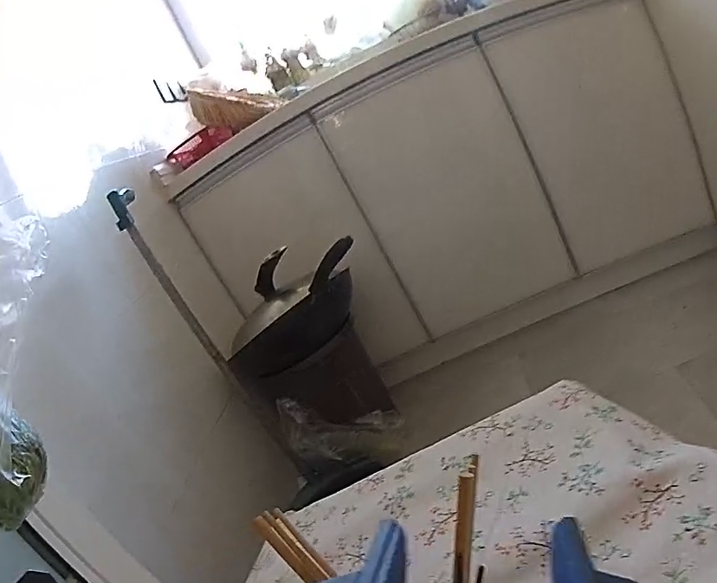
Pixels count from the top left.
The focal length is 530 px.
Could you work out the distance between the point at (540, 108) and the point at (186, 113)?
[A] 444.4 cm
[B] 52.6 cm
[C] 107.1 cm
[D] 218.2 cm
[C] 107.1 cm
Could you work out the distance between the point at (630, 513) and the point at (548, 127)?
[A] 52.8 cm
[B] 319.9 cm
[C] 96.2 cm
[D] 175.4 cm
[C] 96.2 cm
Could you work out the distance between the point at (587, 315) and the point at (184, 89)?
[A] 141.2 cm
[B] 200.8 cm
[A] 141.2 cm
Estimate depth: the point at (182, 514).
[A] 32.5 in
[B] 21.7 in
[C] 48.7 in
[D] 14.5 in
[A] 32.5 in
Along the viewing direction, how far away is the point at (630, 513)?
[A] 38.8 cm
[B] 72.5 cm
[A] 38.8 cm
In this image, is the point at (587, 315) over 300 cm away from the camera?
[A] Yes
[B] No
[B] No
